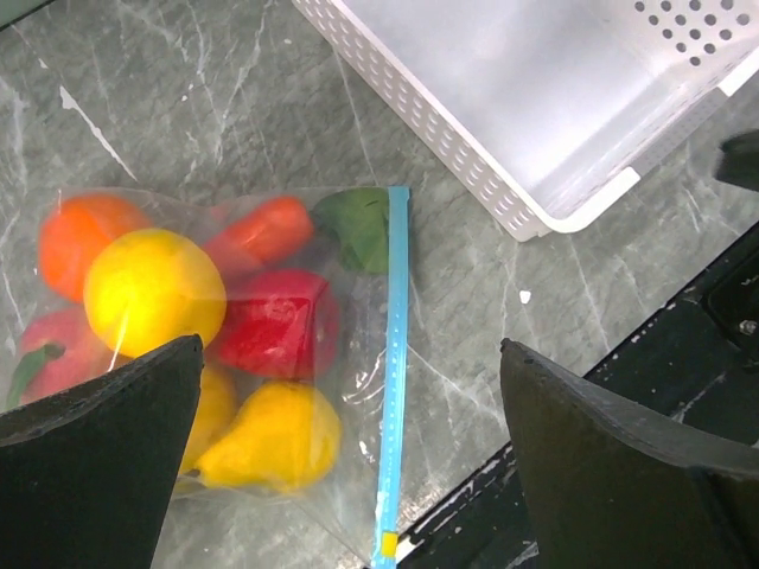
The approach depth from the fingertips to the bag at (255, 272) is about 0.130 m.
The Euclidean distance from the gripper fingertips to the lumpy red pepper at (282, 317) is 0.164 m.
Measured at the fingertips, my distance to the food at (153, 296) is 0.167 m.
Aligning the TCP with the white basket at (552, 91) requires a shift to the right.
To be in line with the bag at (255, 272), the fingertips should slide 0.068 m to the left.
